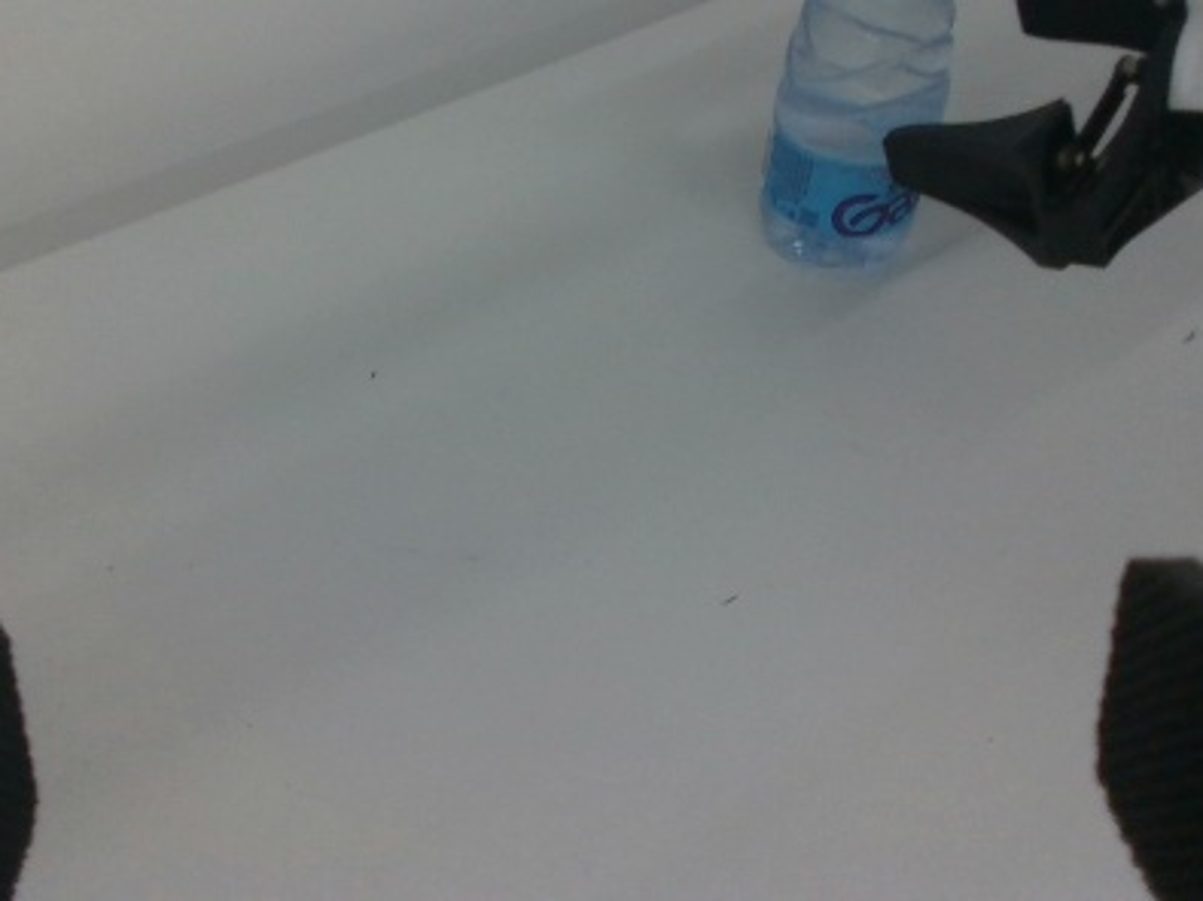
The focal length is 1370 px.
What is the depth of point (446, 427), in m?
0.531
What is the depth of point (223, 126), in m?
0.673
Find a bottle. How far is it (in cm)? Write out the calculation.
Pixel: (866, 68)
Opposite edges: (789, 45), (949, 83)
Size in the image = sqrt((949 - 789)^2 + (83 - 45)^2) = 164 px
Physical size ≈ 6.3 cm
Distance = focal length * physical size / size in the image = 1370 * 6.3 / 164 = 52.6 cm
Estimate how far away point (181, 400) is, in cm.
54.4
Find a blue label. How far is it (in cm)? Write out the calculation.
Pixel: (842, 199)
Opposite edges: (768, 171), (906, 218)
Size in the image = sqrt((906 - 768)^2 + (218 - 171)^2) = 146 px
Physical size ≈ 5.9 cm
Distance = focal length * physical size / size in the image = 1370 * 5.9 / 146 = 55.4 cm
